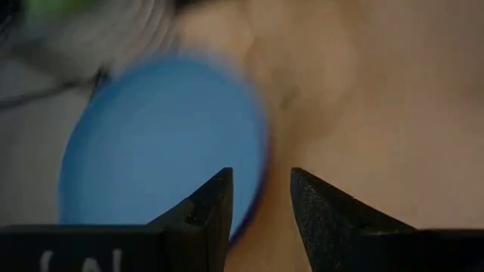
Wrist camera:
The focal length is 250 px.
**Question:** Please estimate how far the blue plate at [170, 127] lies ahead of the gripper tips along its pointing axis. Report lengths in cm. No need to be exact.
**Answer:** 13

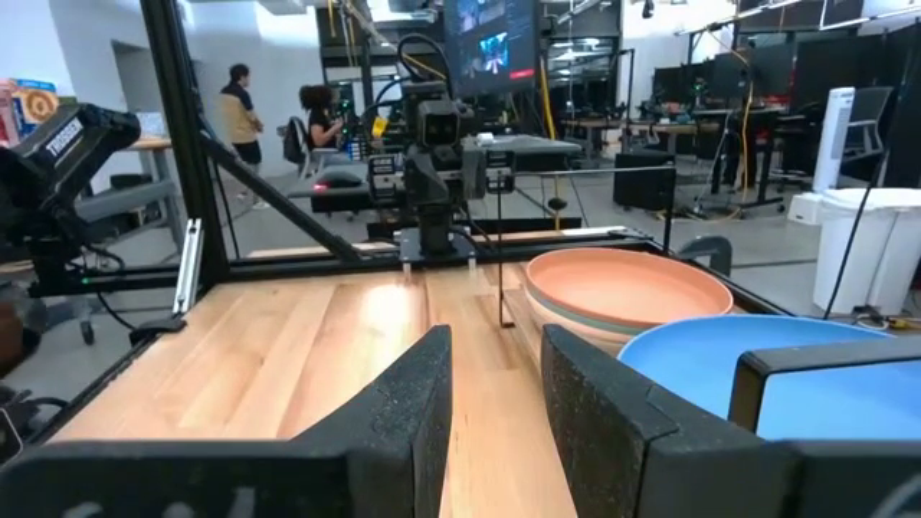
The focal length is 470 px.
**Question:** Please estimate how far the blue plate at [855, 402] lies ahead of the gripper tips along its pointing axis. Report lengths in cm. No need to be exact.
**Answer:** 14

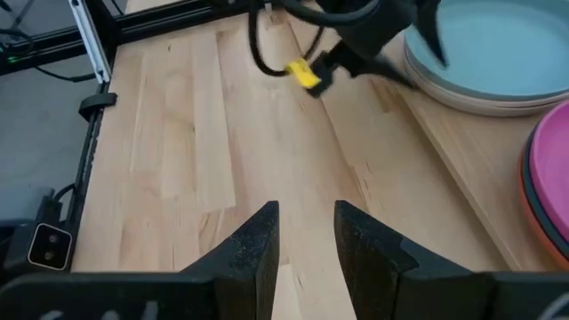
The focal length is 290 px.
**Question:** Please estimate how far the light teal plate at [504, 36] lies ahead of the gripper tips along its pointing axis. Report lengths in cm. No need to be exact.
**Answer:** 25

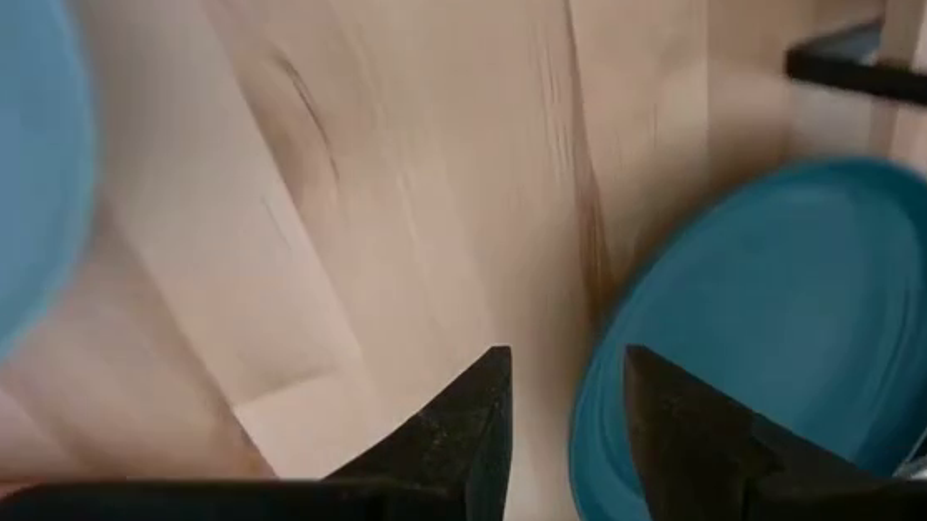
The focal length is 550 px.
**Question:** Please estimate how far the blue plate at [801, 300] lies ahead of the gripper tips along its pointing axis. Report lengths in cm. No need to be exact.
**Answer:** 12

